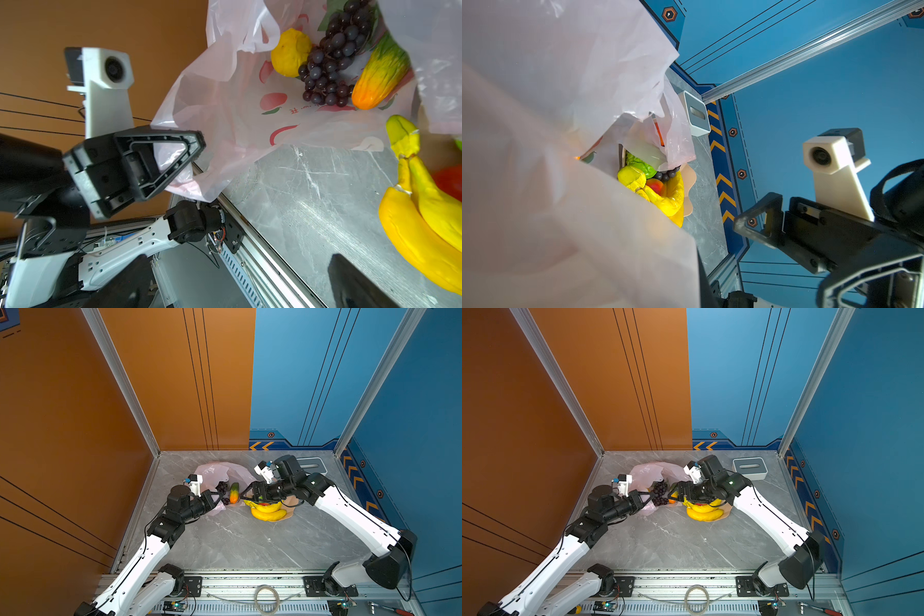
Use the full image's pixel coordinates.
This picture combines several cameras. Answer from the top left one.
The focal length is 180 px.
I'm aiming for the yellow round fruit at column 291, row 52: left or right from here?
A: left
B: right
B: right
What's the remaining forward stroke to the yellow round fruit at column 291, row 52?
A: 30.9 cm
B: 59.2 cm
A: 30.9 cm
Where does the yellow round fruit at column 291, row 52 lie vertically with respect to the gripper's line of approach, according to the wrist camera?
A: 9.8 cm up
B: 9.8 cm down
A: 9.8 cm up
